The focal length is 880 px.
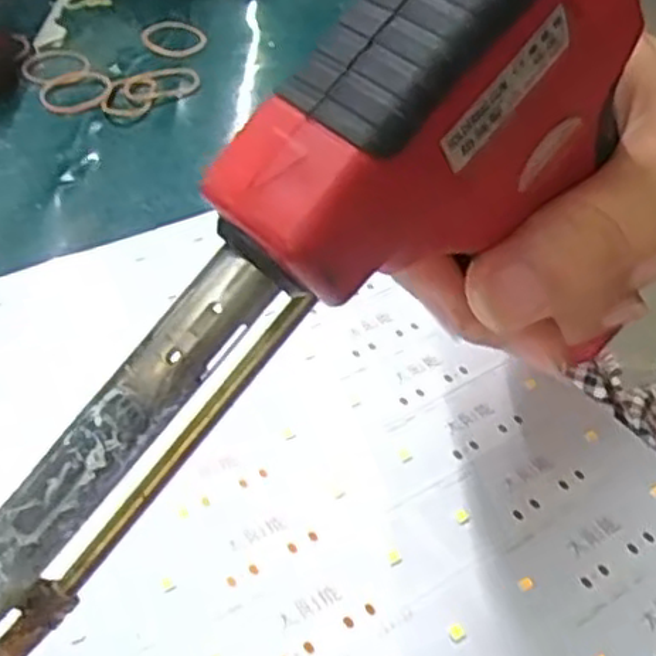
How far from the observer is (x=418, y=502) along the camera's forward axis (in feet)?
0.75

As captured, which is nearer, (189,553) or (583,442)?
(189,553)

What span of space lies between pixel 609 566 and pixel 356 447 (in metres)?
0.07

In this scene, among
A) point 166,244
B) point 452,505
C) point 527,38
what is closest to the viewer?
point 527,38

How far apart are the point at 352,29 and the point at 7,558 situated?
104 millimetres

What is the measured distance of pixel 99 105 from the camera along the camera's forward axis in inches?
14.89

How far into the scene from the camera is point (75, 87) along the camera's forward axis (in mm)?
395

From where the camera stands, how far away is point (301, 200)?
13.8 cm

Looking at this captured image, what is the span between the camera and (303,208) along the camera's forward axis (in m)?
0.14

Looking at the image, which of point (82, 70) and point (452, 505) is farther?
point (82, 70)

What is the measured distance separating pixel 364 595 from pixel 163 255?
141 mm

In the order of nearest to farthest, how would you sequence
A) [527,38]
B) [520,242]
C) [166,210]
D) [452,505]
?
[527,38]
[520,242]
[452,505]
[166,210]

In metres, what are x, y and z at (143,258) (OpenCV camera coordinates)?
(-0.062, -0.023, 0.295)

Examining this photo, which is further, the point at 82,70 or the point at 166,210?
the point at 82,70

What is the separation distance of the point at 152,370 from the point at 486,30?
0.255ft

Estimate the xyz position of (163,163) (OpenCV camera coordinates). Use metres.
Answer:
(-0.066, -0.066, 0.353)

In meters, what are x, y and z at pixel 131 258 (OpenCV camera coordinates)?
(-0.066, -0.023, 0.294)

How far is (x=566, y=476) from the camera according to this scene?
0.24 metres

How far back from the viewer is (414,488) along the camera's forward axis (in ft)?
0.76

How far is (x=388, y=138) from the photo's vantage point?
0.14 meters

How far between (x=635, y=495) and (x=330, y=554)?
82mm

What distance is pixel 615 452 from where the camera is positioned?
0.795 feet

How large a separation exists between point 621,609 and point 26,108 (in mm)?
307
